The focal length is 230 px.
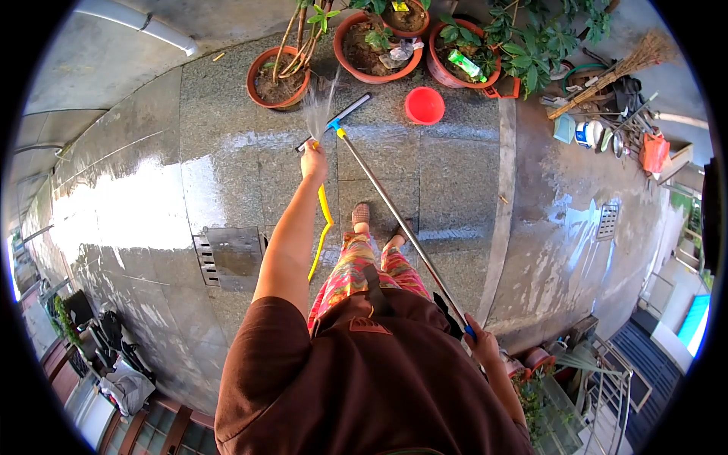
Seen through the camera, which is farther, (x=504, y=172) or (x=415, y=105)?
(x=504, y=172)

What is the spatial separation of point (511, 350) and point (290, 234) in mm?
2548

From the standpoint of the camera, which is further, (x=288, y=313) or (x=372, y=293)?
(x=372, y=293)

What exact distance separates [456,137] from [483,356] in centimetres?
112.6

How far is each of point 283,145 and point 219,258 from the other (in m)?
0.860

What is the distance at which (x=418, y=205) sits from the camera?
4.258 ft

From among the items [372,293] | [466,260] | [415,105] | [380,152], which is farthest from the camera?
[466,260]

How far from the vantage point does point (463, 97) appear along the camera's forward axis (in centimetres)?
113.2

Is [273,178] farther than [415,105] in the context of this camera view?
Yes

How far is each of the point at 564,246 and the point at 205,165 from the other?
2904 millimetres

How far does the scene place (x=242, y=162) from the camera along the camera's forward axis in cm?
117.4

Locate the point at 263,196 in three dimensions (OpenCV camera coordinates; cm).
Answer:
(-57.9, -10.5, 124.2)

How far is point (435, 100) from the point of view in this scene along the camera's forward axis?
1008 millimetres

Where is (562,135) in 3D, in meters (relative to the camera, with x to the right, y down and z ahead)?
(1.578, -0.637, 1.266)

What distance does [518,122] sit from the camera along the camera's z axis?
1.265 meters

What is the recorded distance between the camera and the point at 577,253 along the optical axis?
156.1 cm

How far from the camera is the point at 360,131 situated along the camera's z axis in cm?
117.4

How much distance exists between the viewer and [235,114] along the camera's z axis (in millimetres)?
1091

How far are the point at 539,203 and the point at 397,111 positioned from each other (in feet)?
4.168

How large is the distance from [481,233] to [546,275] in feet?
3.477

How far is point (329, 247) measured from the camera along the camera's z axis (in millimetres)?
1351

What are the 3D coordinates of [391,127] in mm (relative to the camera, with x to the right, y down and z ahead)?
(141, -469, 1181)

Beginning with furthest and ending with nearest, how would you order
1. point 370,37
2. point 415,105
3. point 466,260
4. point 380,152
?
point 466,260 > point 380,152 > point 415,105 > point 370,37
